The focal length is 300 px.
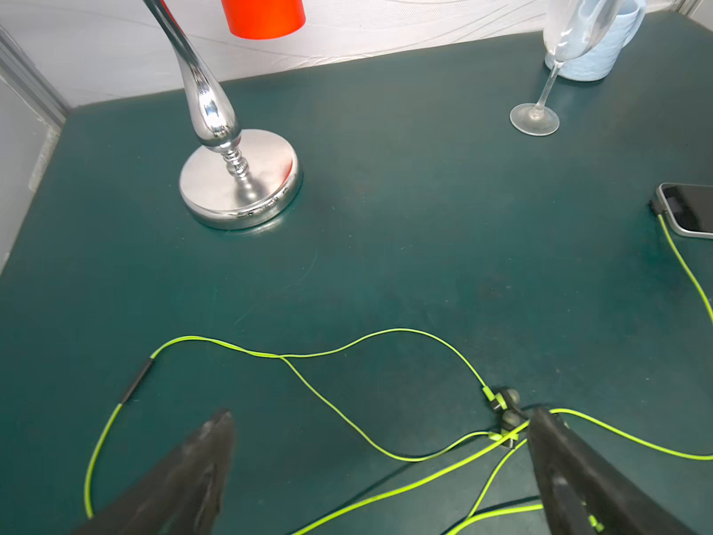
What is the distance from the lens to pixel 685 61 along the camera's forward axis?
0.448 metres

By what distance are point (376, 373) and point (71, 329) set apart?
30.0 centimetres

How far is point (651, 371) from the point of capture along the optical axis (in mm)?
243

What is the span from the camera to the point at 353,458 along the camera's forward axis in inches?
9.38

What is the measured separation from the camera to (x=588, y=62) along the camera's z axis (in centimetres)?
41.7

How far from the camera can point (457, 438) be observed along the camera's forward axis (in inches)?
9.31

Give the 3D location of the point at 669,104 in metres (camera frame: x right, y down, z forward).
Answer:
(0.464, -0.225, 0.400)

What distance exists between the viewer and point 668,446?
0.714 ft

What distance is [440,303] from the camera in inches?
11.46

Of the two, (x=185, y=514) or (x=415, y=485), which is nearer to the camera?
(x=185, y=514)

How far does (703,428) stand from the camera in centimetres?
22.0

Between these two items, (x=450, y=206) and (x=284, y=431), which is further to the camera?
(x=450, y=206)

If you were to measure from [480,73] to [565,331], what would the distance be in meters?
0.410

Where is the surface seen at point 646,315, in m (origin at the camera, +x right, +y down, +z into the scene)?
(0.276, 0.043, 0.265)

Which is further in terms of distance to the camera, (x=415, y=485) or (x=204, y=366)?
(x=204, y=366)

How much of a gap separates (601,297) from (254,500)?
0.346m

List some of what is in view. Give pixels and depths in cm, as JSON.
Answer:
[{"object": "earbuds", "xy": [505, 402], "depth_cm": 23.5}]

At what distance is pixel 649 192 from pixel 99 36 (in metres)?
0.757
